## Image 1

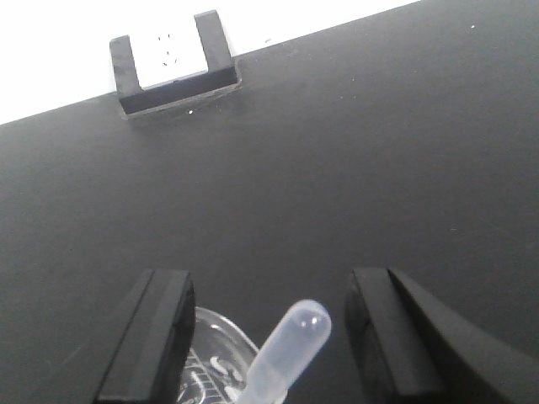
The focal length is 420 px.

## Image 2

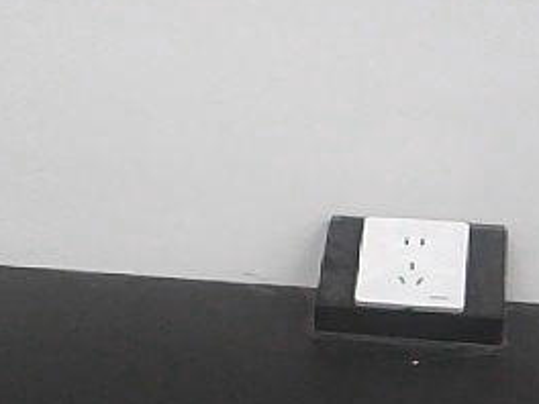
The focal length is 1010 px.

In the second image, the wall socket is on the right.
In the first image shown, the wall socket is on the left.
